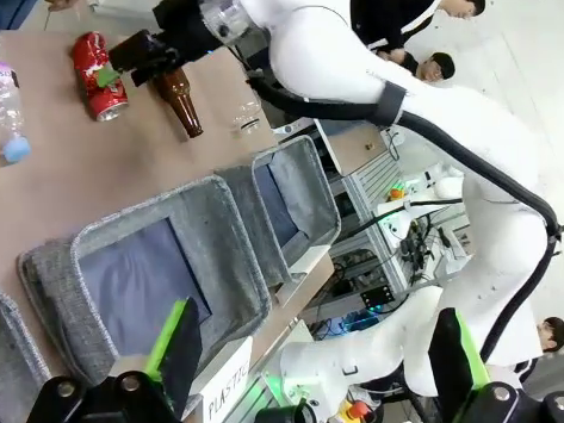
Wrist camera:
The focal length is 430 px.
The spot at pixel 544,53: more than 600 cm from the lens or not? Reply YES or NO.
NO

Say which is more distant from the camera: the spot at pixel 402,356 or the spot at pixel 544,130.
the spot at pixel 544,130

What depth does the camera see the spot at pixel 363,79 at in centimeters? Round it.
around 44 cm

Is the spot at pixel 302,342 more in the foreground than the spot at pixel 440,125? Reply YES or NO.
NO

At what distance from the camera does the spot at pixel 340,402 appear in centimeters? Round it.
around 94 cm

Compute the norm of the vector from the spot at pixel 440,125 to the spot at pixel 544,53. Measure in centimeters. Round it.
around 349 cm

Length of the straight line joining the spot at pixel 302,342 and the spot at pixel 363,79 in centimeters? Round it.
around 70 cm

